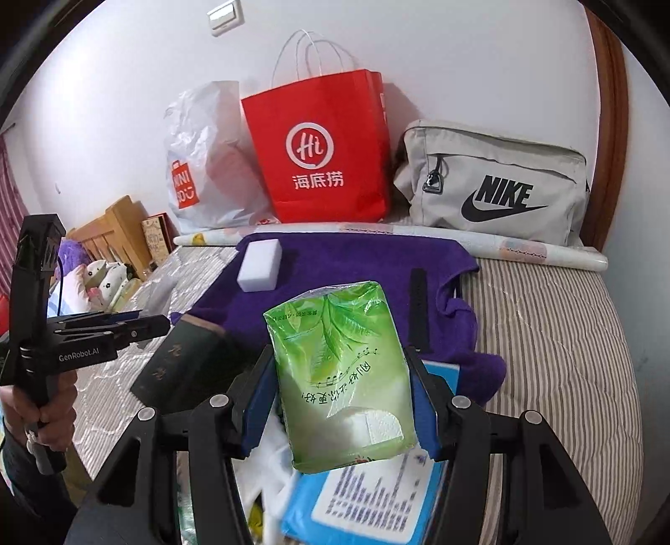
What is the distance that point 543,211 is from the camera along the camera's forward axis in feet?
0.950

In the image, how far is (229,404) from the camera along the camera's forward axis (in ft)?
0.230

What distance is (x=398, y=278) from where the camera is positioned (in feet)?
1.119

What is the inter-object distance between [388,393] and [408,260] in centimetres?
28.1

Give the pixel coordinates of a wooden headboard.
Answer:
(117, 235)

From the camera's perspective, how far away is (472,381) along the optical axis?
185mm

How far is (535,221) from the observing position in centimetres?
30.0

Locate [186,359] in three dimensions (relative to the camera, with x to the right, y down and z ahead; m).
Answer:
(-0.154, 0.075, 0.216)

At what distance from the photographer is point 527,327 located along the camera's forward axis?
251 millimetres

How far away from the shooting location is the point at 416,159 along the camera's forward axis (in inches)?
14.43

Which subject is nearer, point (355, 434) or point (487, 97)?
point (355, 434)

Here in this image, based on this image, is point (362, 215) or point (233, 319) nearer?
point (233, 319)

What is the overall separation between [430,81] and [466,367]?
0.468 m

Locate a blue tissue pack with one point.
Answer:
[369,503]

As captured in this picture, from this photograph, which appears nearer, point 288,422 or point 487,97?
point 288,422

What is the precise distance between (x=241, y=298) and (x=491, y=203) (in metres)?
0.393

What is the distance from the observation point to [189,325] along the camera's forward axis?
251mm

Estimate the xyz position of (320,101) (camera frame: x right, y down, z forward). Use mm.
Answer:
(-31, -283, 325)

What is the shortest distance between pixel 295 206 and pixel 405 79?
0.329 m

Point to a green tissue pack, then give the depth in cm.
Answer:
(341, 373), 9.6 cm
